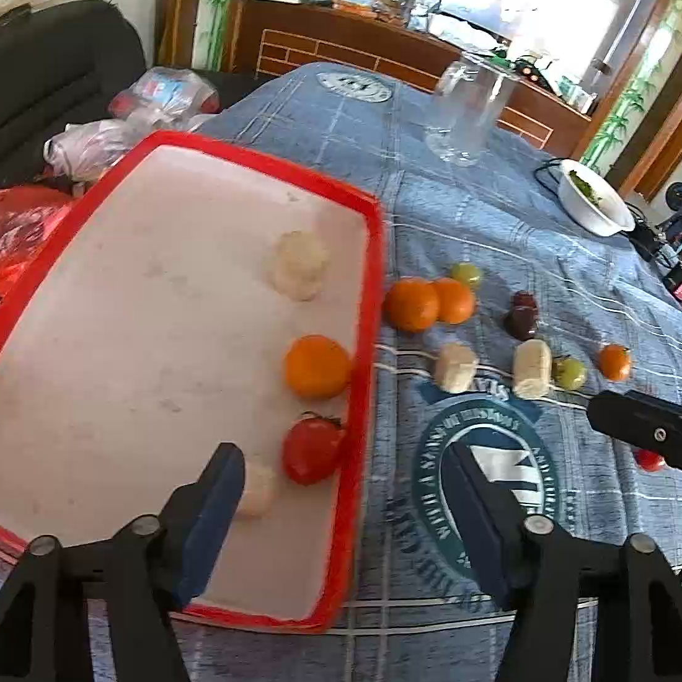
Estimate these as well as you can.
The estimated depth of the pale banana chunk at (455, 367) from the camera is 9.0 inches.
For the small red tomato at (310, 448), the width is 1.1 inches.
The 3D distance between the tray at (135, 348) and the small red tomato at (310, 448) comes to 4.4 inches.
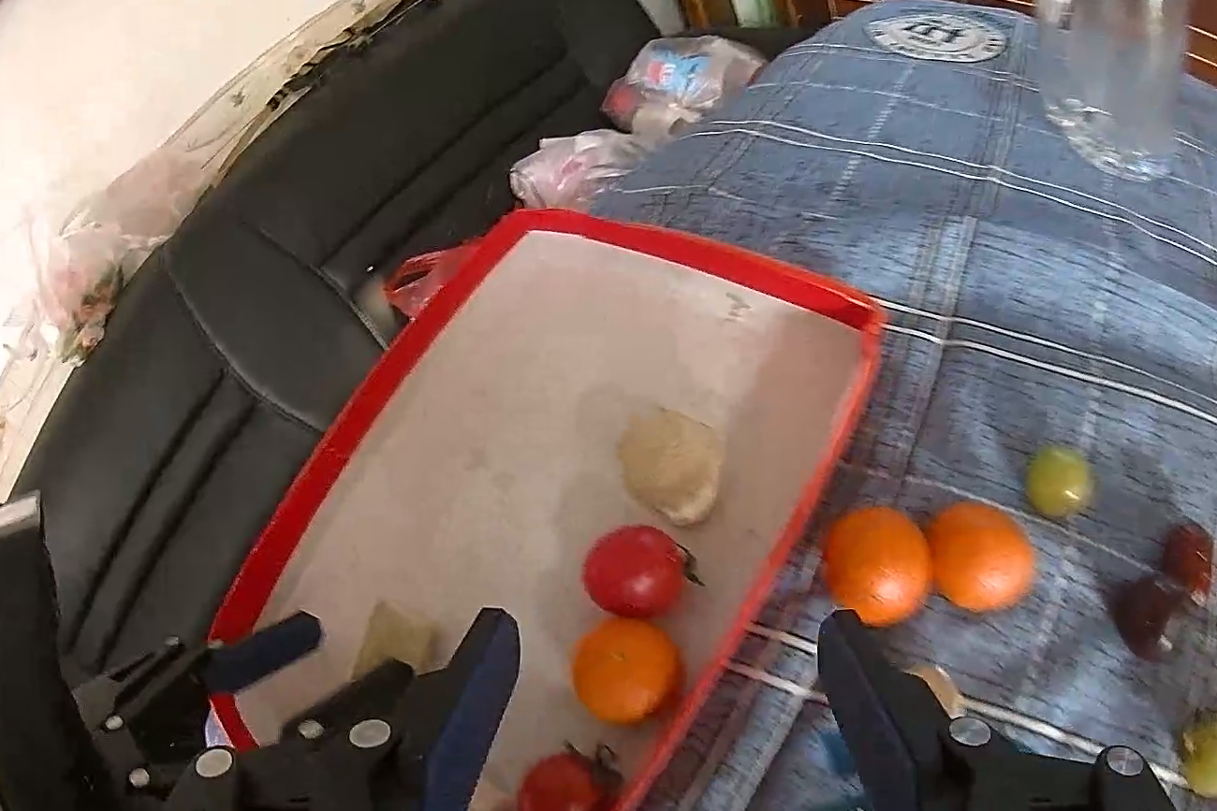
The estimated depth of the dark fruit at (1146, 609) from the camera is 5.1 inches.
The 3D distance between the small red tomato at (637, 571) and the blue plaid cloth at (979, 203) comes to 10.3 inches.
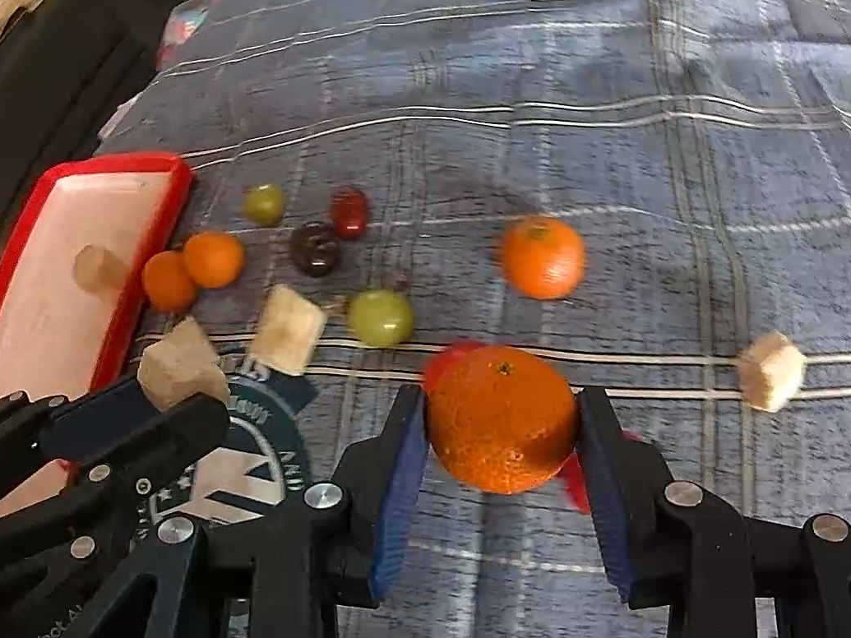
The estimated depth of the red tomato at (350, 210) from the camera is 10.0 inches.
The 3D distance between the large orange at (501, 414) and the red tomato at (350, 210) comes to 7.1 inches.
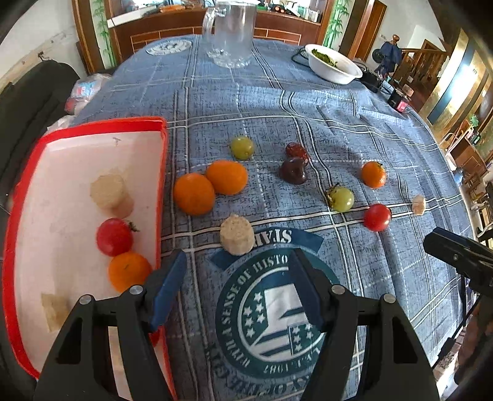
The estimated depth of the red tomato at (377, 217) from the camera is 6.3 inches.
The 3D distance between the blue checked cloth at (242, 339) and the green fruit at (242, 145) comes to 7.0 inches.
